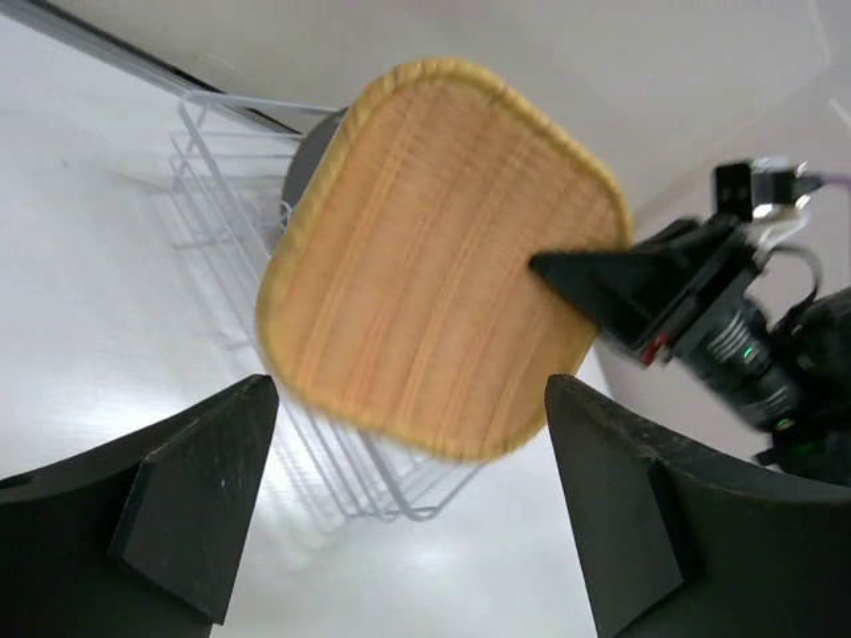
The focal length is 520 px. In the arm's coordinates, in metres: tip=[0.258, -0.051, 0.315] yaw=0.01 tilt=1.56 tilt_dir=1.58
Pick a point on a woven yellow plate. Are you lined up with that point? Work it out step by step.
Woven yellow plate: at (408, 324)
Going straight down, the gripper lands at: (114, 576)
Offset right in the picture ≈ 0.059 m
Offset up in the picture ≈ 0.100 m
Picture right, in the arm's axes = (cos(yaw), sin(yaw)) = (cos(0.01), sin(0.01)) = (1.000, 0.010)
Picture up, in the arm's axes = (-sin(yaw), cos(yaw)) = (-0.010, 1.000)
Move = offset right * picture right + offset up * picture up = 0.059 * (1.000, 0.010) + 0.100 * (-0.010, 1.000) = (0.058, 0.101) m
Goal = tip + move = (0.258, -0.051) + (0.058, 0.101) = (0.316, 0.050) m
Distance to move = sqrt(0.058^2 + 0.101^2) = 0.116 m
Lined up (within 0.02 m)? 0.116 >= 0.02, so no
